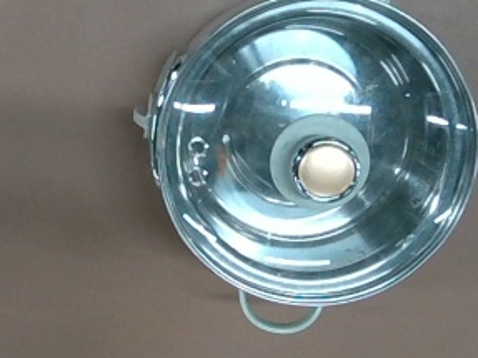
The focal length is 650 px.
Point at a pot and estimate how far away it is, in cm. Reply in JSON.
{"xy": [310, 130], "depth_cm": 44.3}
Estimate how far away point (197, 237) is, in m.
0.510
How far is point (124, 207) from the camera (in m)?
0.635
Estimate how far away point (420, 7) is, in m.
0.584
